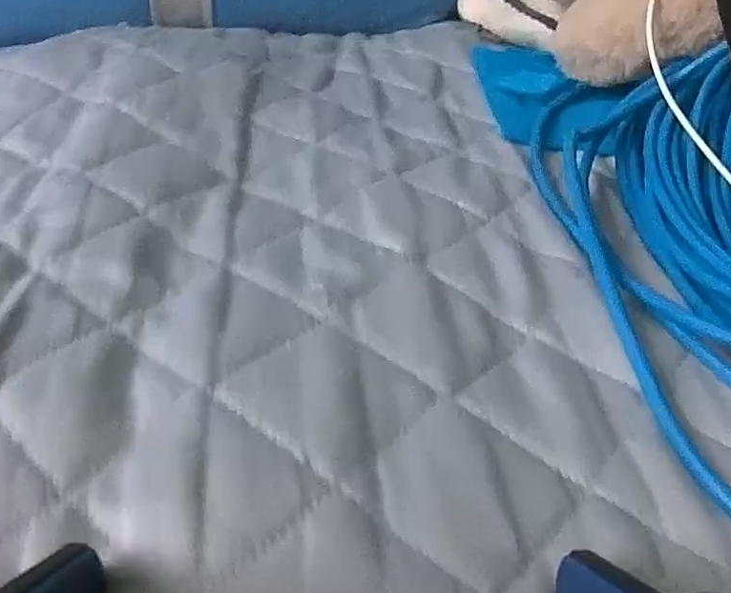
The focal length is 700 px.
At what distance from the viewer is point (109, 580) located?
5.32 inches

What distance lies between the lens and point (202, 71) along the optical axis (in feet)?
1.163

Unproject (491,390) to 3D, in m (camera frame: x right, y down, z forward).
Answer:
(0.035, 0.026, 0.195)

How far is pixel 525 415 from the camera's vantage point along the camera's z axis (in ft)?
0.617

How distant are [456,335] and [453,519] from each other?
0.068 meters

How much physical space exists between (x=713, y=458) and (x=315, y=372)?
0.381 feet

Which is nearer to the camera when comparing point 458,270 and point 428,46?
point 458,270

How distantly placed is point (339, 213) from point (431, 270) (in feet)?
0.147

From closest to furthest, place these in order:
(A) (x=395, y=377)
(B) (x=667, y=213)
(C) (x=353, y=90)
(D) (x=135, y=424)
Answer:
1. (D) (x=135, y=424)
2. (A) (x=395, y=377)
3. (B) (x=667, y=213)
4. (C) (x=353, y=90)

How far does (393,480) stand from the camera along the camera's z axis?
0.165 meters

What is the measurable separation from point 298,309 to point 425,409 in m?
0.052

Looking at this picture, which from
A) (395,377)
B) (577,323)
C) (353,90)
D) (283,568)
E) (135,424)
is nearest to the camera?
(283,568)

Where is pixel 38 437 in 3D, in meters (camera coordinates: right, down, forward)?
(-0.082, 0.034, 0.164)

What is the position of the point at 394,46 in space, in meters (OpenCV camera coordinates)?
(0.019, -0.157, 0.428)

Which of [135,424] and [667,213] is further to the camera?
[667,213]

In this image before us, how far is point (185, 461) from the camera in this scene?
0.535 ft

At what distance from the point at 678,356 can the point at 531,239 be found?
7.3cm

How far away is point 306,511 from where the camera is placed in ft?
0.507

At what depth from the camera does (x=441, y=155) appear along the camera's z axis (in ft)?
1.023

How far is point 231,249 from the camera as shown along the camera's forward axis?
23.7 centimetres

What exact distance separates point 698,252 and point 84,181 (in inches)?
9.37

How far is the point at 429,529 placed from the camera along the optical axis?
0.154 metres

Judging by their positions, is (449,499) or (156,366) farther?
(156,366)
